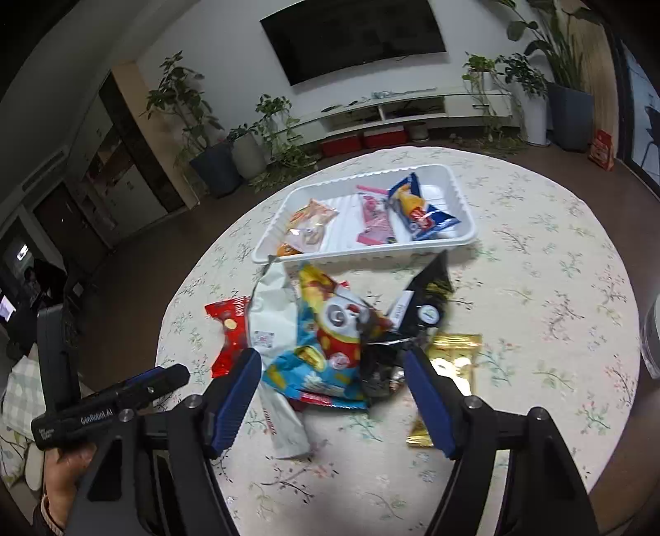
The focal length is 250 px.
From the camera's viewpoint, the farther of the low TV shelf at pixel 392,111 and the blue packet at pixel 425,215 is the low TV shelf.
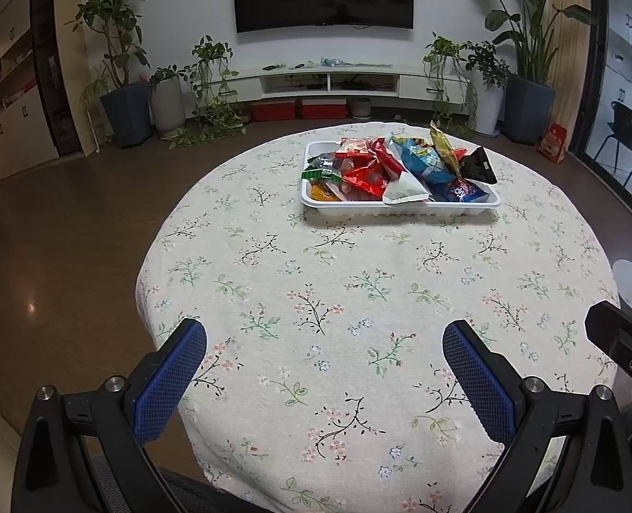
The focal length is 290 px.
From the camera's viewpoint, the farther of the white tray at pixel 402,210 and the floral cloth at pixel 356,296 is the white tray.
